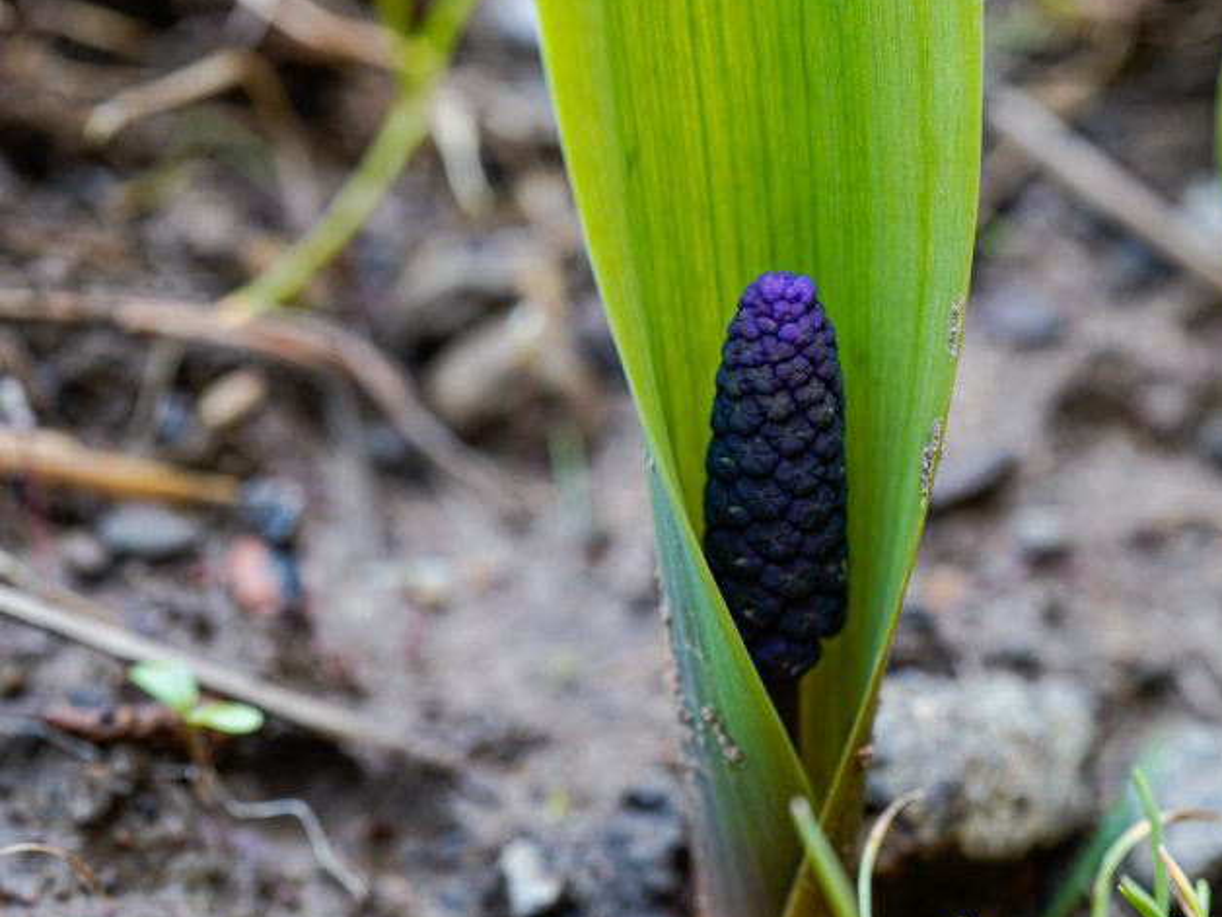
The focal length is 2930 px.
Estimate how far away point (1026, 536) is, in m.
0.263
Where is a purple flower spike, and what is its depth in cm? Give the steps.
Location: (779, 476)
Opposite edges: (773, 275), (783, 680)
Apparent size = √((783 - 773)² + (680 - 275)²) = 405 px
Real size ≈ 2.5 cm
Distance = focal length × real size / apparent size = 2930 × 2.5 / 405 = 18.1 cm
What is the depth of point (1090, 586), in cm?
26.0
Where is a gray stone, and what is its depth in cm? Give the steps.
Location: (983, 762)
Opposite edges: (870, 762), (1086, 762)
Apparent size = 1086 - 870 = 216 px
Real size ≈ 1.6 cm
Distance = focal length × real size / apparent size = 2930 × 1.6 / 216 = 21.7 cm
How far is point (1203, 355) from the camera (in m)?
0.286
